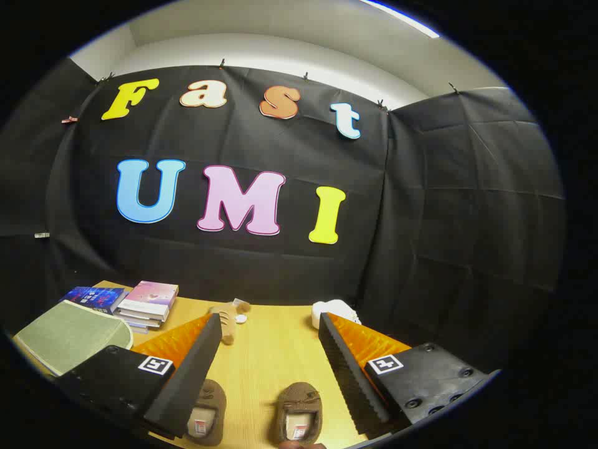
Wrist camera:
Question: Let me know the depth of the surface at (170, 115). Answer in cm.
Answer: 67.8 cm.

Question: For the log: distance between the surface at (103, 236) and the surface at (132, 281)? Answer in cm.
Answer: 29.4 cm.

Question: Estimate, in the real 3D scene, the distance from the surface at (118, 236) to the surface at (251, 353). Answer in cm.
Answer: 80.4 cm.

Question: Camera distance of the surface at (230, 299)? Answer in cm.
Answer: 82.1 cm.

Question: Please tell me the depth of the surface at (181, 317) as seen from the camera. Answer in cm.
Answer: 55.4 cm.

Question: what depth is the surface at (103, 236) at
Answer in cm.
Answer: 62.7 cm.

